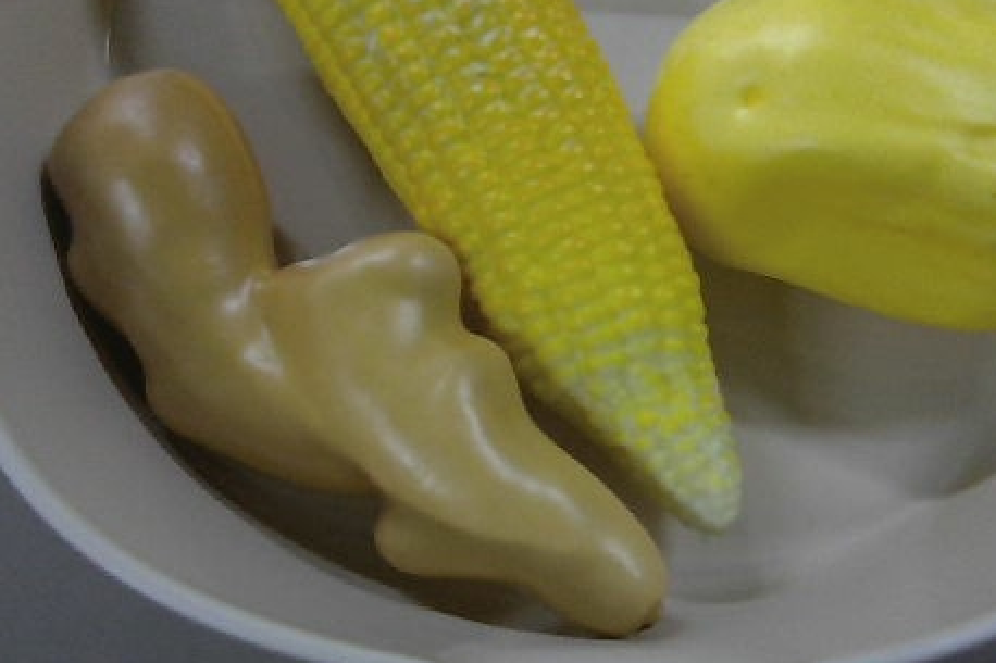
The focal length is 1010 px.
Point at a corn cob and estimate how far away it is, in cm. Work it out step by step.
Location: (440, 24)
Edge pixels: (391, 186), (604, 63)
Size in pixels = √((604 − 391)² + (186 − 63)²) = 246 px
Actual size ≈ 4.4 cm
Depth = focal length × actual size / size in pixels = 1010 × 4.4 / 246 = 18.1 cm
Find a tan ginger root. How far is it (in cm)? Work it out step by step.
Location: (333, 372)
Edge pixels: (48, 163), (664, 575)
Size in pixels = √((664 − 48)² + (575 − 163)²) = 741 px
Actual size ≈ 12.6 cm
Depth = focal length × actual size / size in pixels = 1010 × 12.6 / 741 = 17.2 cm
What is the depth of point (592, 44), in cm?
18.6
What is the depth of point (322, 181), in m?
0.215
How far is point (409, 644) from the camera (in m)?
0.137
